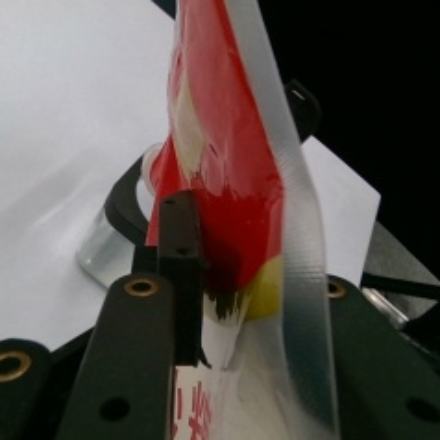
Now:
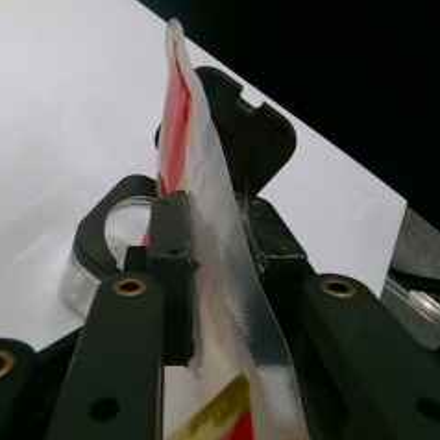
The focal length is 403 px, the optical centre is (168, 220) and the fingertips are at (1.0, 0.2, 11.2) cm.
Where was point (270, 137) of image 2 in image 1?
[296, 113]
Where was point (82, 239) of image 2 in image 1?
[115, 198]
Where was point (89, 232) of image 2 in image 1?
[121, 194]
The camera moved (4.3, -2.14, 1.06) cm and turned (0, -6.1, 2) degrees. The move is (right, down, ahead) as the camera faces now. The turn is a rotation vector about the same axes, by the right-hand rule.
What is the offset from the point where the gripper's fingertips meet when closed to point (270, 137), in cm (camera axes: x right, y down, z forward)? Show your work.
In image 1: (296, 113)
Lens distortion: small
Corrected for the turn = (296, 113) rotated by (0, 6.1, -2) degrees = (341, 103)
Shift in x = 341 - 270 = 71 px
Pixels from centre = 341 - 168 = 173 px
Depth = (focal length * move right - pixels from centre * move ahead) / shift = (403 * 4.3 - 173 * 1.06) / 71 = (1732.9 - 183.38) / 71 = 1549.52 / 71 = 21.8 cm
Right of the camera = (x - centre x) * depth / focal length = (270 - 168) * 21.8 / 403 = 5.5 cm
Down from the camera = (y - centre y) * depth / focal length = (137 - 220) * 21.8 / 403 = -4.5 cm
Offset = (right, down, depth) - fingertips = (5.5, -4.5, 21.8) - (1.0, 0.2, 11.2) = (4.5, -4.7, 10.6) cm
Between the fingers? no
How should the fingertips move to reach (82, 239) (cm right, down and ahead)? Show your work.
In image 1: (115, 198)
Lens distortion: small
Corrected for the turn = (115, 198) rotated by (0, 6.1, -2) degrees = (157, 199)
Shift in x = 157 - 82 = 75 px
Pixels from centre = 157 - 168 = -11 px
Depth = (focal length * move right - pixels from centre * move ahead) / shift = (403 * 4.3 - (-11) * 1.06) / 75 = (1732.9 - (-11.66)) / 75 = 1744.56 / 75 = 23.3 cm
Right of the camera = (x - centre x) * depth / focal length = (82 - 168) * 23.3 / 403 = -5.0 cm
Down from the camera = (y - centre y) * depth / focal length = (239 - 220) * 23.3 / 403 = 1.1 cm
Offset = (right, down, depth) - fingertips = (-5.0, 1.1, 23.3) - (1.0, 0.2, 11.2) = (-6.0, 0.9, 12.1) cm
Between the fingers? no
